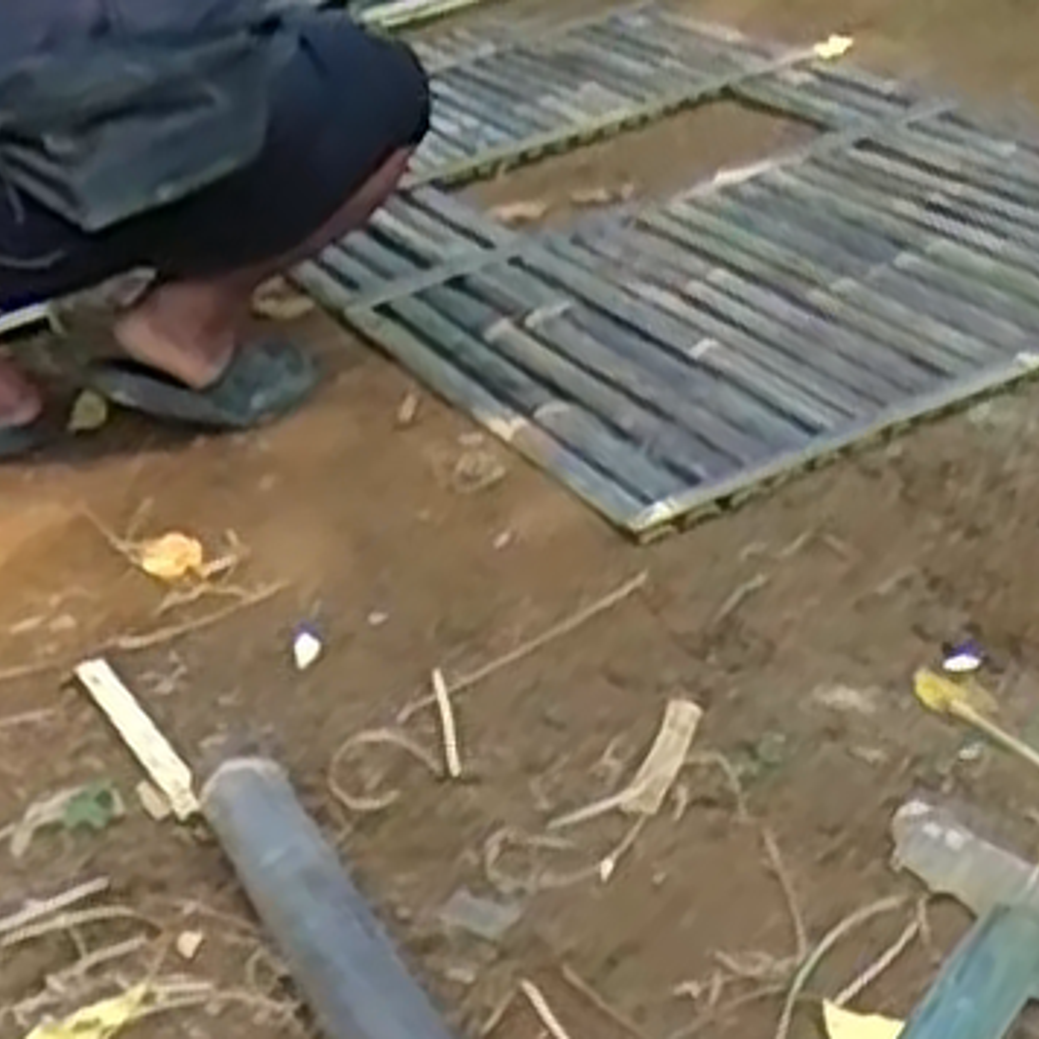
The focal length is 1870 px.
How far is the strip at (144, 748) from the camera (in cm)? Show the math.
Endpoints: (87, 660), (197, 811)
Physical span: about 14.5 cm
Span in pixels = sqrt((197 - 87)^2 + (811 - 660)^2) = 187 px
Distance = focal length * physical span / span in pixels = 1870 * 14.5 / 187 = 145.0 cm
